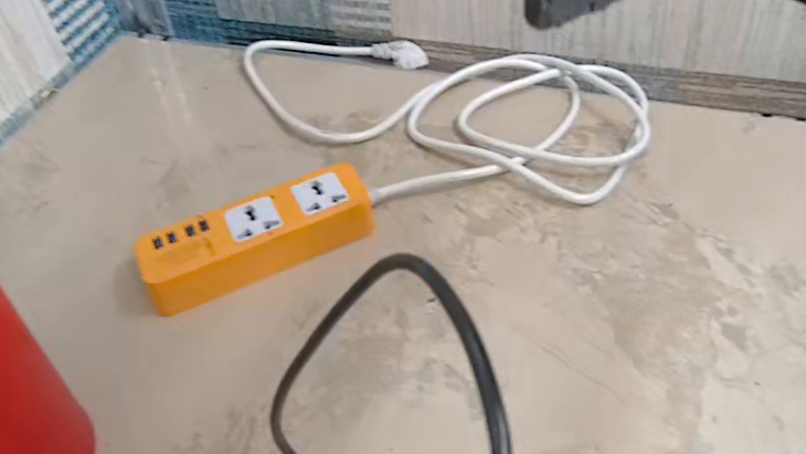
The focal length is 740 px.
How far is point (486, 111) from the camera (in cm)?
65.6
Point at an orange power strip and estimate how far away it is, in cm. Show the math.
Location: (233, 246)
Edges: (144, 279), (368, 198)
Apparent span = √((368 - 144)² + (279 - 198)²) = 238 px
True span ≈ 15.3 cm
Distance = focal length · true span / apparent span = 740 · 15.3 / 238 = 47.6 cm
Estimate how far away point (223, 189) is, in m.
0.590
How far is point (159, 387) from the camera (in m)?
0.461
